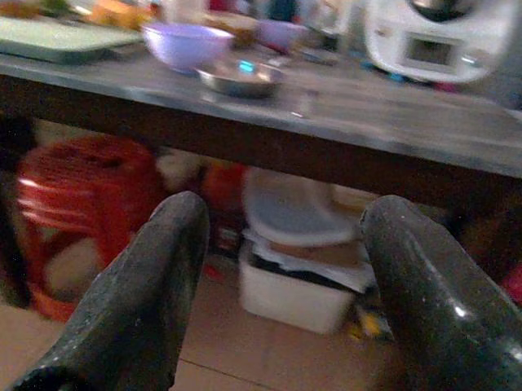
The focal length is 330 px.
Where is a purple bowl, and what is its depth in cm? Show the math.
Pixel: (185, 50)
Edge pixels: (148, 46), (229, 49)
Size in pixels = sqrt((229 - 148)**2 + (49 - 46)**2) = 81 px
Actual size ~ 12.7 cm
Depth = focal length * actual size / size in pixels = 330 * 12.7 / 81 = 51.7 cm
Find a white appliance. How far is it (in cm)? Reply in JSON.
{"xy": [459, 49], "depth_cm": 69.4}
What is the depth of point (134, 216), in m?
0.731
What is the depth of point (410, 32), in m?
0.716
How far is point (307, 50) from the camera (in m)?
0.852
